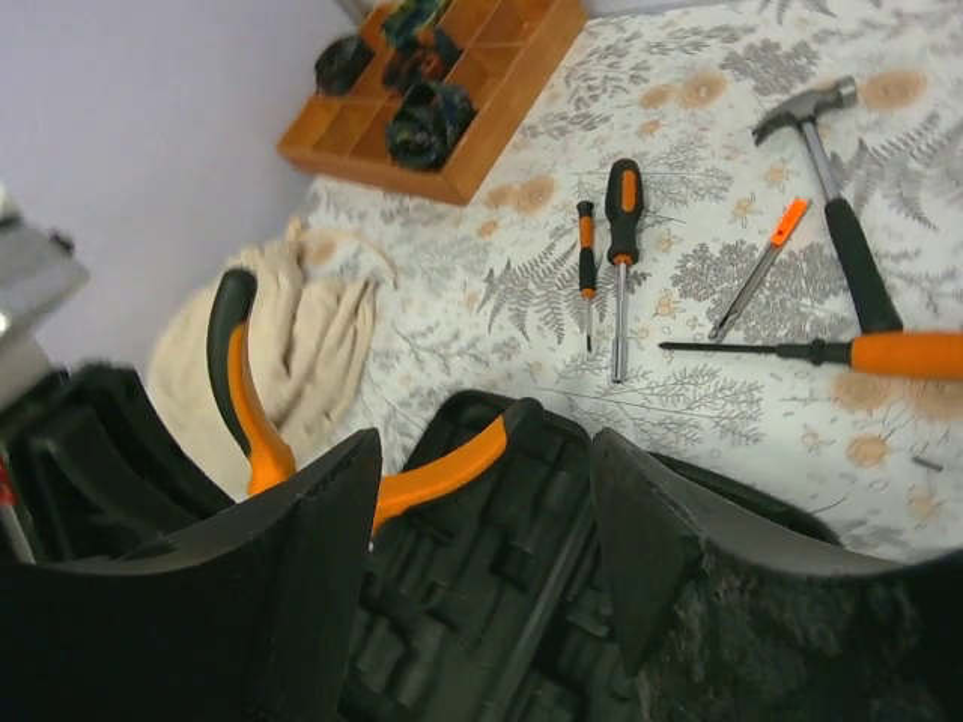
[request] If this picture were rotated 90 degrees clockwise, which of the thick orange screwdriver at (924,354) or the orange-handled screwdriver at (587,209) would be further left?
[reply] the thick orange screwdriver
[request] Would a right-to-left scan of this photo reach the orange-handled screwdriver at (587,209) before the thick orange screwdriver at (924,354)?
[reply] no
[request] From the camera's view, would pushing the thick orange screwdriver at (924,354) on its left side make it slide toward the orange-handled screwdriver at (587,209)?
[reply] no
[request] If a loop walks image rows from top to bottom, which of the thick orange screwdriver at (924,354) or the orange-handled screwdriver at (587,209) does it hit first?
[reply] the orange-handled screwdriver
